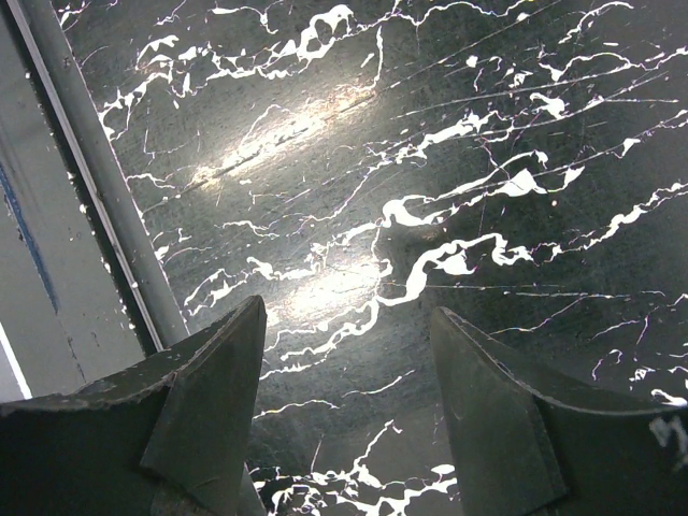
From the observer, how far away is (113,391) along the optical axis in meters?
0.074

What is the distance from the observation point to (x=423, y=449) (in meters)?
0.283

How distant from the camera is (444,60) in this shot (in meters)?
0.257

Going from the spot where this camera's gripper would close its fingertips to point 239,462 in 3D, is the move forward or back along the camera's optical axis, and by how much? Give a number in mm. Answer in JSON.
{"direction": "back", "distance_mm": 32}

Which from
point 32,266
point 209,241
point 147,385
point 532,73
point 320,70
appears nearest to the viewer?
point 147,385

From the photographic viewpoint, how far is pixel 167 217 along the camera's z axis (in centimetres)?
31.1

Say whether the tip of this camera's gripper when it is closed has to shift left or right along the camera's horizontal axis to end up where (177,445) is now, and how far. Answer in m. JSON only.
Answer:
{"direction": "left", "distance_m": 0.030}

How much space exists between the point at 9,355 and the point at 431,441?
0.352 meters

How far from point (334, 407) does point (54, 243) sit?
0.844 ft

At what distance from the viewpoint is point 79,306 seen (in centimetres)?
33.3

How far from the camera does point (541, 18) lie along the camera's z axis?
0.243m

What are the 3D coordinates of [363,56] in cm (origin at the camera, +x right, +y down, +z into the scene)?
(1.0, -13.2, 26.8)

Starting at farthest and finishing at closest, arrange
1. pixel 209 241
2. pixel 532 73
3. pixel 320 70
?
pixel 209 241, pixel 320 70, pixel 532 73

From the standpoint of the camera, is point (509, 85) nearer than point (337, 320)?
Yes

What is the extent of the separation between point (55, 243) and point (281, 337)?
201 millimetres

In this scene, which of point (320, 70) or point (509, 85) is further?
point (320, 70)

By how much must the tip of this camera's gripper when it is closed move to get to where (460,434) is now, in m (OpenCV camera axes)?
(0.032, 0.027, -0.035)

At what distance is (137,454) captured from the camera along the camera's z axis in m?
0.063

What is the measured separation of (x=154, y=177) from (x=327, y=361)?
18.5 cm

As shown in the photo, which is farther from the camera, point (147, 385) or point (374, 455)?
point (374, 455)

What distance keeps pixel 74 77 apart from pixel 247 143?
0.154 meters

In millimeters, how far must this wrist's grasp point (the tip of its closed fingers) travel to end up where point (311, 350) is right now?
153

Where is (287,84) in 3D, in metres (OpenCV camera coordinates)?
(-0.041, -0.119, 0.281)

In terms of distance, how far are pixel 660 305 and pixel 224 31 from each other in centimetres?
32.8

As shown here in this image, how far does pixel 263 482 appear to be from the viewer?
31.3 centimetres

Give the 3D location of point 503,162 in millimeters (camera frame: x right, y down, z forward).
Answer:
(94, -61, 255)

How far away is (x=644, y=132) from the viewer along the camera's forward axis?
23.6 centimetres
